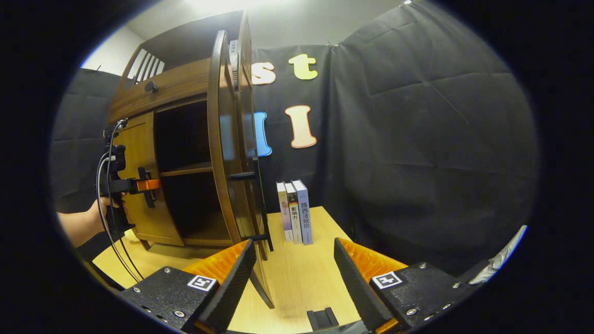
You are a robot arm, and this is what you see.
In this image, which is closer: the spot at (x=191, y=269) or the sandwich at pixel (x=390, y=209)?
Sandwich not found
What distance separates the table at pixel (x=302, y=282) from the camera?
Approximately 32.0cm
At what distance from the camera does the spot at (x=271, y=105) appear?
Approximately 86.8cm
